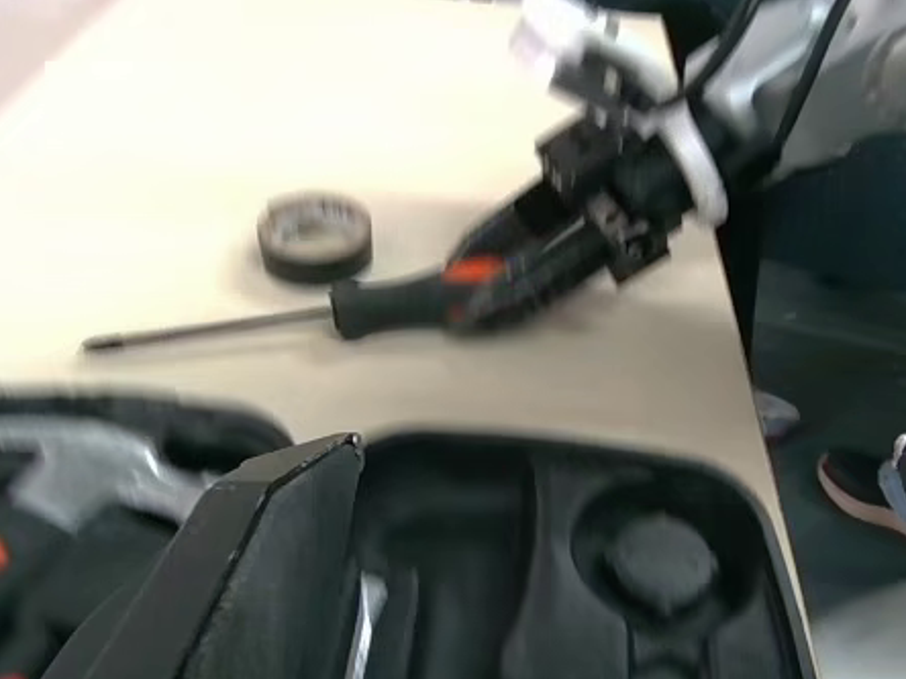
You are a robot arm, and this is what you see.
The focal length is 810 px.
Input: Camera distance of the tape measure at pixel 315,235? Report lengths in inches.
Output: The depth is 14.2 in.
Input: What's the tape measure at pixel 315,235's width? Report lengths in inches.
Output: 1.9 in wide.
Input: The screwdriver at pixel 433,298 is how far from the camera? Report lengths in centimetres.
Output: Close to 33.3 cm.
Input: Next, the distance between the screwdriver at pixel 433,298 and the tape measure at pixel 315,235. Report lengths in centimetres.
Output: They're about 7.1 cm apart.
